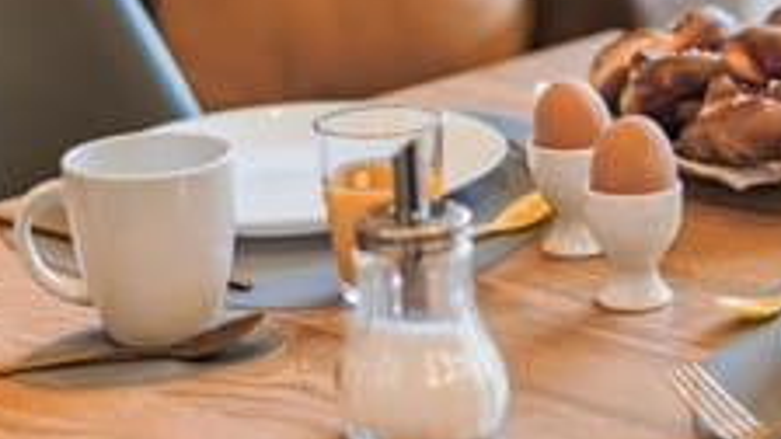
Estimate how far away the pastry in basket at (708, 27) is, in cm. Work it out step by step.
Edges: (671, 25), (738, 28)
Actual size ≈ 4.9 cm
Apparent size = √((738 - 671)² + (28 - 25)²) = 67 px
Focal length ≈ 2580 px
Distance = focal length · actual size / apparent size = 2580 · 4.9 / 67 = 188.7 cm
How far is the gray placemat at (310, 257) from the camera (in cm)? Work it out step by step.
Edges: (236, 253), (530, 179)
Actual size ≈ 20.4 cm
Apparent size = √((530 - 236)² + (253 - 179)²) = 303 px
Distance = focal length · actual size / apparent size = 2580 · 20.4 / 303 = 173.7 cm
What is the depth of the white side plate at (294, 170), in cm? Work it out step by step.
Edges: (175, 124), (508, 149)
Actual size ≈ 24.8 cm
Apparent size = √((508 - 175)² + (149 - 124)²) = 334 px
Distance = focal length · actual size / apparent size = 2580 · 24.8 / 334 = 191.6 cm
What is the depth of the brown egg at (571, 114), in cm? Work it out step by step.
Edges: (532, 116), (610, 116)
Actual size ≈ 5.2 cm
Apparent size = 610 - 532 = 78 px
Distance = focal length · actual size / apparent size = 2580 · 5.2 / 78 = 172.0 cm
